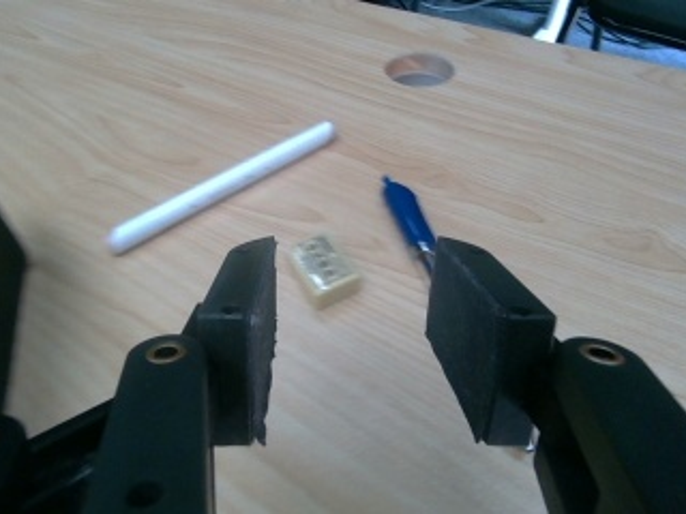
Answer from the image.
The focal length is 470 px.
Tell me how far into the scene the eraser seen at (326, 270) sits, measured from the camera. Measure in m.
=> 0.207 m
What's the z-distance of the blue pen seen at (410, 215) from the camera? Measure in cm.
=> 23.3 cm
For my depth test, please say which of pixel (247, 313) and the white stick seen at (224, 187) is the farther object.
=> the white stick seen at (224, 187)
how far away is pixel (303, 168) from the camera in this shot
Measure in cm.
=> 27.2 cm
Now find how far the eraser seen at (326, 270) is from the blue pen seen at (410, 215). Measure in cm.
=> 5.5 cm
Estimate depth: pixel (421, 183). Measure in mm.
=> 263 mm
